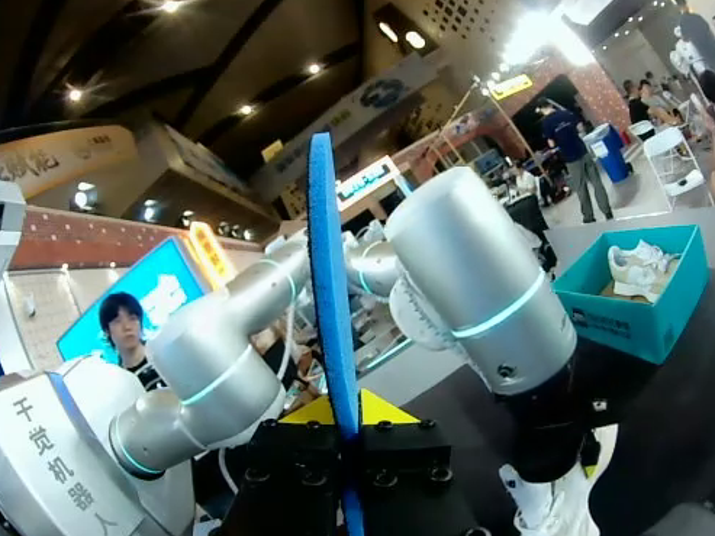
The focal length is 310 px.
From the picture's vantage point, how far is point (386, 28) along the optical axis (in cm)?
526.2

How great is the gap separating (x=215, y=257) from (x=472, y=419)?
5224 millimetres

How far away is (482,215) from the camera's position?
208mm

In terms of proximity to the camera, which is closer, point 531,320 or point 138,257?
point 531,320

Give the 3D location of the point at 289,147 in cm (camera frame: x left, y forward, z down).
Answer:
(156.6, 659.4, -282.8)

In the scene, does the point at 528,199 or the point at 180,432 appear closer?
the point at 180,432

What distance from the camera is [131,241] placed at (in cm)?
324.2

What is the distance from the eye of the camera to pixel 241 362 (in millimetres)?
331

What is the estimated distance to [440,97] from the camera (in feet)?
19.24

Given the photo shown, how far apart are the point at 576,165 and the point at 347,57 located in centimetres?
533.7

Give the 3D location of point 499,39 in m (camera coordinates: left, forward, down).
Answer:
(-2.894, 4.395, -4.655)

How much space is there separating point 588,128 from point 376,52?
192.90 inches

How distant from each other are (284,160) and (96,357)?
6.27 m

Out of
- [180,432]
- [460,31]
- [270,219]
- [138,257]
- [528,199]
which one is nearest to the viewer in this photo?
[180,432]

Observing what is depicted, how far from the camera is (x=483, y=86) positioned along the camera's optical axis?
17.181 ft

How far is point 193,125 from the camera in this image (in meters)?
4.61

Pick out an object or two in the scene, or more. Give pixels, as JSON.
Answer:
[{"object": "insole", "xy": [327, 287]}]

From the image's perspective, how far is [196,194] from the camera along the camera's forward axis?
187.30 inches
